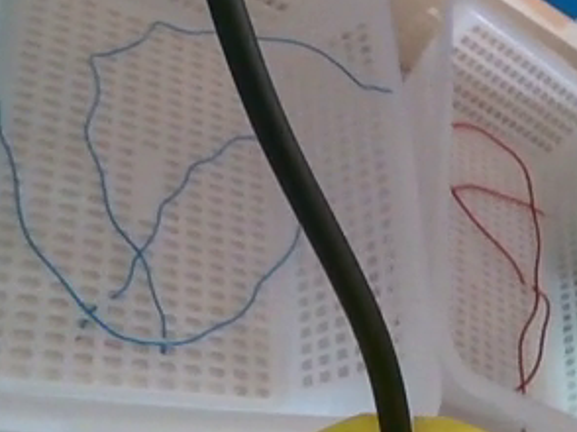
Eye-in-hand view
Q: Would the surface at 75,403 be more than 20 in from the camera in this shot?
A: No.
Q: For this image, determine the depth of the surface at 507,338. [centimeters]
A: About 62.9 cm.
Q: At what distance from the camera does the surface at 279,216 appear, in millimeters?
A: About 541 mm.
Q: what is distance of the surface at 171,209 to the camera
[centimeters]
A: About 49.6 cm.
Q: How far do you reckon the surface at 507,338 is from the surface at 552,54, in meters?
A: About 0.260 m.
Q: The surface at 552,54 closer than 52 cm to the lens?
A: No.
